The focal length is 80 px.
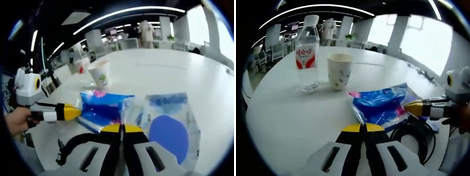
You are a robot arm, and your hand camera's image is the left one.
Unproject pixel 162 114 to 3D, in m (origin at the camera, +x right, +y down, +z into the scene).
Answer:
(0.083, 0.050, 0.132)

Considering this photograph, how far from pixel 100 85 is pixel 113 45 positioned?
139.29 inches

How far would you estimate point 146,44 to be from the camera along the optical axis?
207.0 cm

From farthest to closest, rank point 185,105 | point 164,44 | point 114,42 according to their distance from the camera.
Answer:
point 114,42
point 164,44
point 185,105

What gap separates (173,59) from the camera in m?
0.397

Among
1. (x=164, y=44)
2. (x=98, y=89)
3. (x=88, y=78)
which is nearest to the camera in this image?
(x=98, y=89)

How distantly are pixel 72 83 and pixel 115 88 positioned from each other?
0.297m

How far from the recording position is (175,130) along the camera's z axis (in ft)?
0.305

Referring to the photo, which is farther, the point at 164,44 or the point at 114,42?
the point at 114,42

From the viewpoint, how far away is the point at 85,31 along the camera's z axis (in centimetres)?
387.9

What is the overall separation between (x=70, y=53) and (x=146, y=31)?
5088 mm

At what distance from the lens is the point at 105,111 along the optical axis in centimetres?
15.2

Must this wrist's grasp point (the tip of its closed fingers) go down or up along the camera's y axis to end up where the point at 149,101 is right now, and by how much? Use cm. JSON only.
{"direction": "up", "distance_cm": 2.9}

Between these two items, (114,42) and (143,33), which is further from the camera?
(114,42)

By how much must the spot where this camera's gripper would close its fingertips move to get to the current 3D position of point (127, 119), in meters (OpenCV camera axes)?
(0.002, 0.006, 0.022)

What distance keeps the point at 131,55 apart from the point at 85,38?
18.119 feet

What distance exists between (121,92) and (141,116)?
10.2cm

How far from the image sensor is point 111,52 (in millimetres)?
941

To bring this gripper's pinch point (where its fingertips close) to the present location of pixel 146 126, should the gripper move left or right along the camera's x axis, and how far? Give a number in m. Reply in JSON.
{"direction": "right", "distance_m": 0.035}

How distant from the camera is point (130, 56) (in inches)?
22.73

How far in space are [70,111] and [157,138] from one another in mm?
176

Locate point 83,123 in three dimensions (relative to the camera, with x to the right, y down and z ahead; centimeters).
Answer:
(-8.6, 7.7, 15.3)

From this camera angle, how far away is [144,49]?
807 millimetres

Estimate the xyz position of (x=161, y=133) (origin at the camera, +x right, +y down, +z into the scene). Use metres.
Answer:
(0.067, 0.071, 0.099)

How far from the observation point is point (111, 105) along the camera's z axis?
0.481ft

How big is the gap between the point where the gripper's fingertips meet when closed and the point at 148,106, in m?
0.065

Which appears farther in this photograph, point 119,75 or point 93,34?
point 93,34
